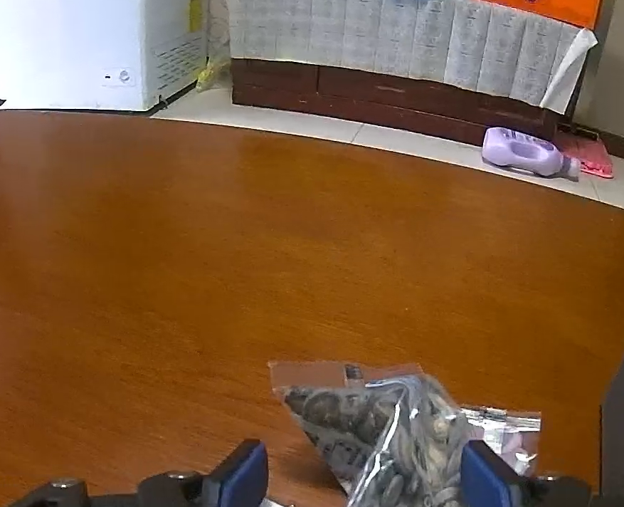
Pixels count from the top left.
- pixel 187,196 observed depth: 40 cm
- sensor-to-pixel 200,295 distance: 30 cm
- camera-to-pixel 372,56 distance: 188 cm
- depth of pixel 331,167: 45 cm
- direct distance pixel 319,217–pixel 233,1: 184 cm
